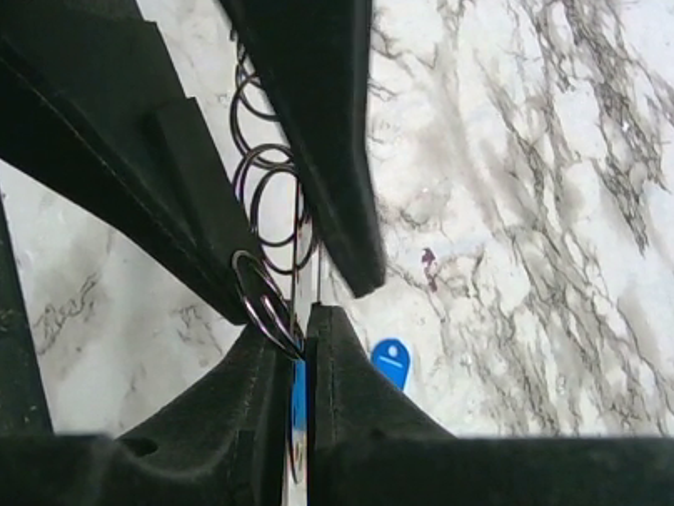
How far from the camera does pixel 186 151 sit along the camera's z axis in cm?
11.7

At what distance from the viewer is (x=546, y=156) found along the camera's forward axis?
42.6cm

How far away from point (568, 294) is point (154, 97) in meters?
0.352

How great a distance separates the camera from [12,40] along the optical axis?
0.075m

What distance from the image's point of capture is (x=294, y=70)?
0.276ft

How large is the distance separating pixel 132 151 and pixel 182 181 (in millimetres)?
14

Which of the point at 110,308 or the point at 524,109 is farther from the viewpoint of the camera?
the point at 524,109

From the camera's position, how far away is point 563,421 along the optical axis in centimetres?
39.3

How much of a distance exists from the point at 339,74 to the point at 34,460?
0.065 metres

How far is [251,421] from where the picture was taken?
0.085 metres

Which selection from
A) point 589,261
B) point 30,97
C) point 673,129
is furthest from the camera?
point 673,129

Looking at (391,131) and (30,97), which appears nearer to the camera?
(30,97)

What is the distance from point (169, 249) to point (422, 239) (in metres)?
0.276

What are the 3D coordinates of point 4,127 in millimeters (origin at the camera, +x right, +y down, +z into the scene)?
(-43, -16, 84)

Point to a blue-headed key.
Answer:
(391, 361)

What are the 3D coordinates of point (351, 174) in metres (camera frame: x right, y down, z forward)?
(0.002, -0.012, 0.102)

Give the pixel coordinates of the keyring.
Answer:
(277, 201)

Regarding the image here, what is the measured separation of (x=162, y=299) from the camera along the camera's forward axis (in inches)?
12.28

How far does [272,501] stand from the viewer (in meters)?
0.105
